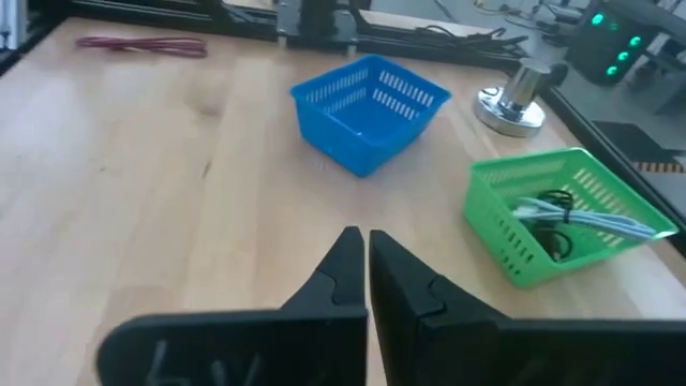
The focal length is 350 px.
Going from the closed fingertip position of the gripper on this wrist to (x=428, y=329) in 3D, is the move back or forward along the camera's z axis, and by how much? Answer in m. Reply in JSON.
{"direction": "back", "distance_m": 0.052}

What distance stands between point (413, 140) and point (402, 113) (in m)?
0.042

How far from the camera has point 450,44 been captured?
58.2 centimetres

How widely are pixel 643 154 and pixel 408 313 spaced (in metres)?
2.970

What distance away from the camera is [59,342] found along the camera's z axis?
8.21 inches

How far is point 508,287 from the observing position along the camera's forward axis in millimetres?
294

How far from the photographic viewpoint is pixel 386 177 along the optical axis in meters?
0.364

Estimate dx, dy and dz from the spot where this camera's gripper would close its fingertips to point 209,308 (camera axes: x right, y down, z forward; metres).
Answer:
(-0.103, 0.063, 0.129)

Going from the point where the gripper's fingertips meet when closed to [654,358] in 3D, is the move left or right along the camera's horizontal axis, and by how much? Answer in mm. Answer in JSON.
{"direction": "right", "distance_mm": 24}

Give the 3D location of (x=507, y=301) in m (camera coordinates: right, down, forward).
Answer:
(0.135, 0.091, 0.284)

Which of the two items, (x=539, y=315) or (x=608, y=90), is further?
(x=608, y=90)

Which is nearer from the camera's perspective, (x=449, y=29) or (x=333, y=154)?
(x=333, y=154)

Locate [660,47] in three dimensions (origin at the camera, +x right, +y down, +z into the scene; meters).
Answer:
(2.696, -1.213, 2.929)

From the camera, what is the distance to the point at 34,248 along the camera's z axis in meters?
0.246

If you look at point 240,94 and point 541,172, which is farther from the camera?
point 240,94

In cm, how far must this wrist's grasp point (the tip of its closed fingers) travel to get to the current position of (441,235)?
22.8

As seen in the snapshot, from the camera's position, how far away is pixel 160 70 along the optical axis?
432 mm

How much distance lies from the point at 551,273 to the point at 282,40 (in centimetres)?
45.8

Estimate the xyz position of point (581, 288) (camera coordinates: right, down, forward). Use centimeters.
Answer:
(21.1, 8.7, 30.6)

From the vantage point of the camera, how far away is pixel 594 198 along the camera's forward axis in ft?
1.146

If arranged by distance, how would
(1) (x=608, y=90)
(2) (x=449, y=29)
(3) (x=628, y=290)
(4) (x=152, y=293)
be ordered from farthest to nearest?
(1) (x=608, y=90)
(2) (x=449, y=29)
(3) (x=628, y=290)
(4) (x=152, y=293)

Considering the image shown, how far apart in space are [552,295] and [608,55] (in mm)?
3549

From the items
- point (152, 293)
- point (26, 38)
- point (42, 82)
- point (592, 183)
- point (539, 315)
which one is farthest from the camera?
point (26, 38)

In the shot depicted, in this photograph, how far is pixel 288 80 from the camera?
46.3cm

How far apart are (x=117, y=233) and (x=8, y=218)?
0.260 feet

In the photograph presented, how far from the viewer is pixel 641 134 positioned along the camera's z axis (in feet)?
8.066

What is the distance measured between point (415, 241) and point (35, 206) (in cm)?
31.0
